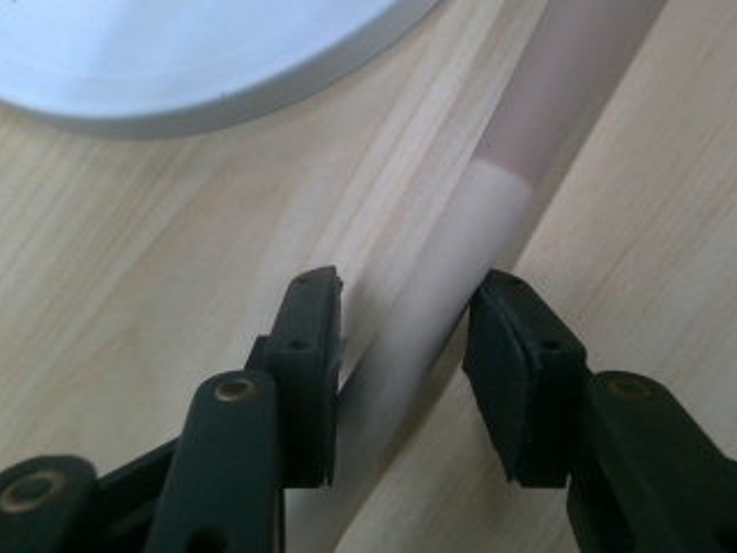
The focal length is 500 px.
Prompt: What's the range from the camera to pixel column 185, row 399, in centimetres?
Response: It's 12.3 centimetres away.

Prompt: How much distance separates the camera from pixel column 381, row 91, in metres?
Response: Around 0.126 metres.

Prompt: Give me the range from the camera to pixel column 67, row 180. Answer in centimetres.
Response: I'd estimate 13.8 centimetres.

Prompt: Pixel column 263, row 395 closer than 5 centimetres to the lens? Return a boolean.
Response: False

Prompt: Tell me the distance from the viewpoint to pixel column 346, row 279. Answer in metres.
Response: Its depth is about 0.121 metres.

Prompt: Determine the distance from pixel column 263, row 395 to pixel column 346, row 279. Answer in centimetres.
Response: It comes to 5.8 centimetres.

